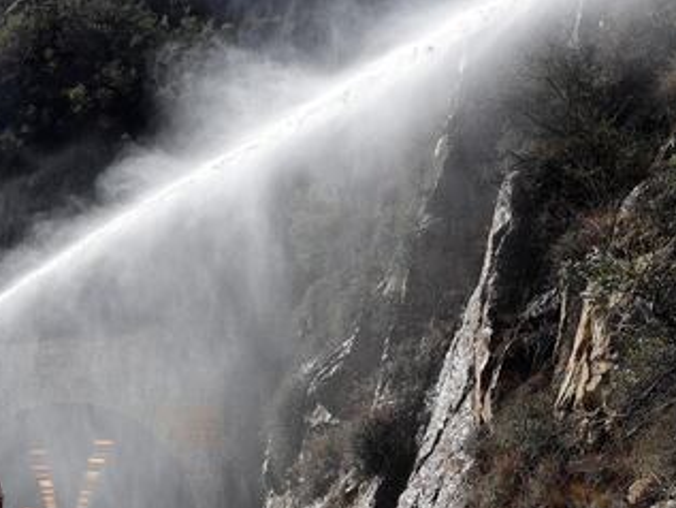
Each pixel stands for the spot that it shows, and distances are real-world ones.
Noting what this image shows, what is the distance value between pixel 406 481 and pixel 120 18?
34.6 m

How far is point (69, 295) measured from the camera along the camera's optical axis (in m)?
44.4

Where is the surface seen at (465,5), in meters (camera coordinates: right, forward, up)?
(3.69, 37.96, 7.17)

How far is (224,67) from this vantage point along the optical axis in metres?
55.2

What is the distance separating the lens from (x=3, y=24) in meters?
57.2

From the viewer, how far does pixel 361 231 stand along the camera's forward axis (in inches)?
1556

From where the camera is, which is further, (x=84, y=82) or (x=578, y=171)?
(x=84, y=82)

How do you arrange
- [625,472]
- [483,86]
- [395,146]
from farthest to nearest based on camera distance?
[395,146], [483,86], [625,472]

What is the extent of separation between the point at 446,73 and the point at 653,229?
654 inches

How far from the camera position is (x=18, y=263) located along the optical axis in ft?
161

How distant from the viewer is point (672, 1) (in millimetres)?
23848

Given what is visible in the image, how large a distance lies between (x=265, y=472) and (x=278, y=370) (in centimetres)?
427

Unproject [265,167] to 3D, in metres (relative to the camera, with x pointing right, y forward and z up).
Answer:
(-2.40, 43.27, 2.85)

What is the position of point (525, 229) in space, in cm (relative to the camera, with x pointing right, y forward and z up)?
(340, 2385, 44)

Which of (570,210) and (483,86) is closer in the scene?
(570,210)

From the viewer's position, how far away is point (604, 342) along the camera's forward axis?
1889cm

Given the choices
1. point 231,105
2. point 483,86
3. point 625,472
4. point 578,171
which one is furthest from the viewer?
point 231,105

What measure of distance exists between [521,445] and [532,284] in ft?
13.6

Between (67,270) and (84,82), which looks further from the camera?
(84,82)

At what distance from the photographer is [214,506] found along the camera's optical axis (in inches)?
1638

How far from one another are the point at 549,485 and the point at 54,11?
4294 centimetres

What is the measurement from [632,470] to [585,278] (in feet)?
9.55

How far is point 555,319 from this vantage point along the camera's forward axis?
2241cm
